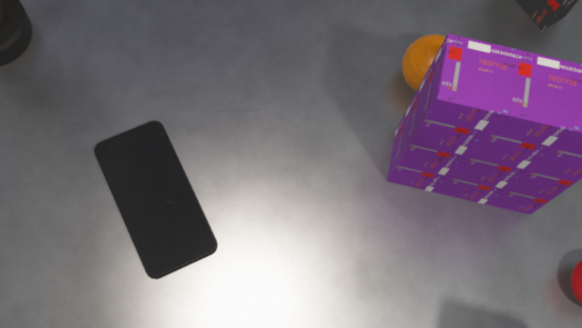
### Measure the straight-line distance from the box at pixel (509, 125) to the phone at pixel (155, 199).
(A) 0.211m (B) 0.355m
B

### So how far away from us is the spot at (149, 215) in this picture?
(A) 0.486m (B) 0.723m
B

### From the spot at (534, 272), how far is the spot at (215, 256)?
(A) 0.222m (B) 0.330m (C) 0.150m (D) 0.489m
B

